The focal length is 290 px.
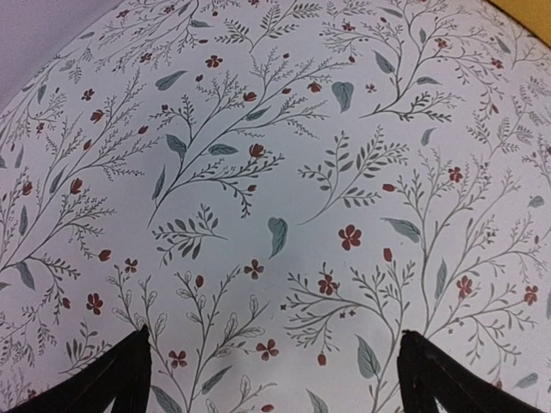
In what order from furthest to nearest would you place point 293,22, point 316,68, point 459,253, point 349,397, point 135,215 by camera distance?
point 293,22 → point 316,68 → point 135,215 → point 459,253 → point 349,397

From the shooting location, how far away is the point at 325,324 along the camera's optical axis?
17.7cm

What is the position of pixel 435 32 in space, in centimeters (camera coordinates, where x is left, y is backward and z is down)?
(-18.3, -25.8, -19.2)

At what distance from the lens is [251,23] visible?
269mm

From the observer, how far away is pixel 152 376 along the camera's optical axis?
0.171 m

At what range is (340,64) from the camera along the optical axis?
9.58 inches

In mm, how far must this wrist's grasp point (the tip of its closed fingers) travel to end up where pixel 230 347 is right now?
97

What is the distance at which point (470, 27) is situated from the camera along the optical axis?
26.2 cm

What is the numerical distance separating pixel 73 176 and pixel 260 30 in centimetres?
23.1

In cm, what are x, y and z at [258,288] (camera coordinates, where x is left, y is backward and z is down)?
(0.9, -18.8, 5.7)

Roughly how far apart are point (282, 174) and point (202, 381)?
6.19 inches

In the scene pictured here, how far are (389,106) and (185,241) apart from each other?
196mm

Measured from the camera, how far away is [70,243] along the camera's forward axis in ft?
0.673

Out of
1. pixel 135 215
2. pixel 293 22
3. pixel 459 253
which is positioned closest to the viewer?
pixel 459 253

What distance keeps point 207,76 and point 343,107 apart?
0.412 feet

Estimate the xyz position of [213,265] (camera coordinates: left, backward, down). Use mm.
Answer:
(40, -194, 43)

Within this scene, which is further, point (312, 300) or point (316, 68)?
point (316, 68)

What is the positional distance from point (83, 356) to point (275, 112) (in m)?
0.251

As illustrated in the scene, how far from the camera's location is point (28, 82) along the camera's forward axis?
0.924 feet

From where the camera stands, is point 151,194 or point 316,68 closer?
point 151,194

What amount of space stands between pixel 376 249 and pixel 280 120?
12.3 cm

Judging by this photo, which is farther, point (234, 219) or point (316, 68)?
point (316, 68)

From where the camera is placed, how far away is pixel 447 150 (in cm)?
21.1

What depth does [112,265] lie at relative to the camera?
19.8 centimetres

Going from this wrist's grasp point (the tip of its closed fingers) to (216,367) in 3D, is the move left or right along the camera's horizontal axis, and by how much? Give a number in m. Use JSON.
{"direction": "left", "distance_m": 0.038}

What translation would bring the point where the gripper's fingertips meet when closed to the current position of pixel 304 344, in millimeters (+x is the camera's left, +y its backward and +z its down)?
(-20, -80, 40)

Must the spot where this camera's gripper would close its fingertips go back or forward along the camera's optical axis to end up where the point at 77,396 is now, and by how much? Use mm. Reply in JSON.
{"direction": "back", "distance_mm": 43}
